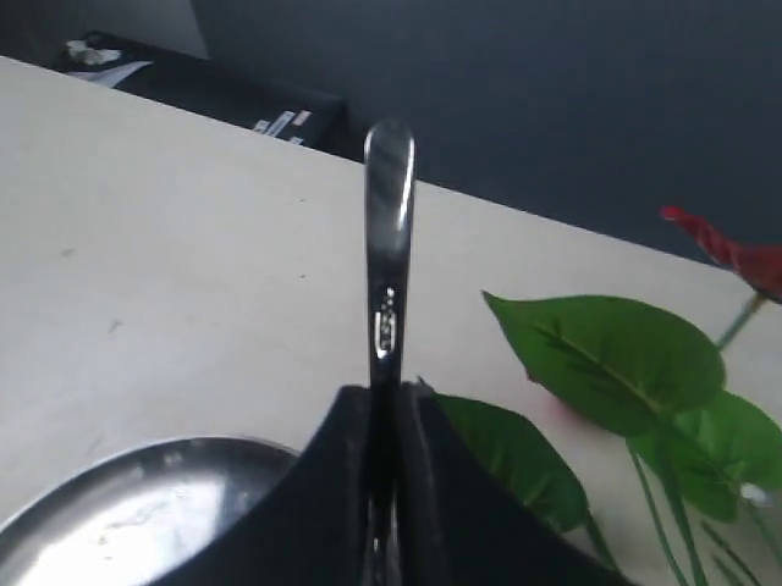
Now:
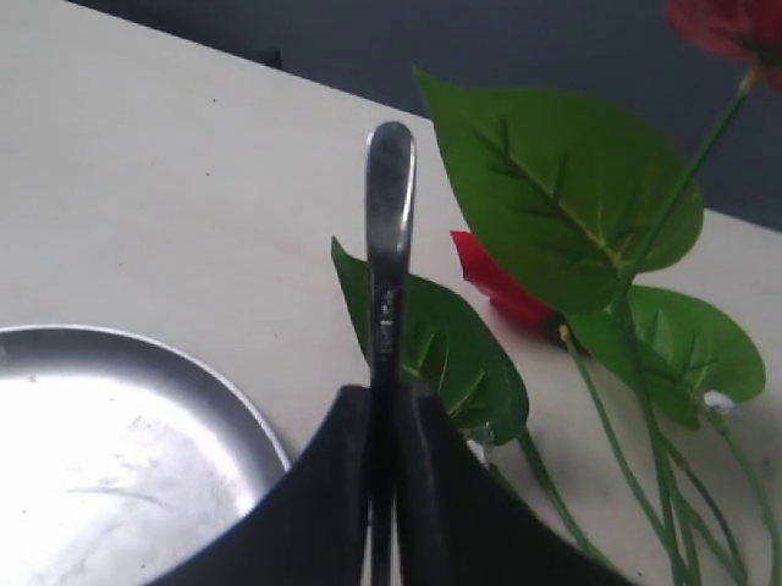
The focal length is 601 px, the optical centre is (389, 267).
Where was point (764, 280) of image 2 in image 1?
out of view
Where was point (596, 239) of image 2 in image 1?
[637, 391]
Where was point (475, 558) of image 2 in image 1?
on the gripper
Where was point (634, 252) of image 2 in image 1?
[670, 399]
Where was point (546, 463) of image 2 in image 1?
[606, 540]
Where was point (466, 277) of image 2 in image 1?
[530, 377]
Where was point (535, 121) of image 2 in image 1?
[581, 316]
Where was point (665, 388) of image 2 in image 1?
[705, 487]
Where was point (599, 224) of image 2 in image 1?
[638, 381]
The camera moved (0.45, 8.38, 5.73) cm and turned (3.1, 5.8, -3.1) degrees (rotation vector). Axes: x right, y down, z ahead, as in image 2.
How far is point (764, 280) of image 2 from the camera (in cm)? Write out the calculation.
In image 1: out of view, so can't triangulate
Depth ≈ 36.4 cm
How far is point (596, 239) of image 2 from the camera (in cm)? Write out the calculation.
In image 1: (637, 391)
Lens distortion: small
With the camera's turn undone = (637, 391) rotated by (-3.1, -5.8, 3.1) degrees = (563, 432)
Parallax in y = 432 − 239 = 193 px
Pixels from centre = 432 − 267 = 165 px
Depth = (focal length × move down − pixels from centre × move ahead) ÷ parallax = (601 × 8.38 − 165 × 5.73) ÷ 193 = (5036.38 − 945.45) ÷ 193 = 4090.93 ÷ 193 = 21.2 cm
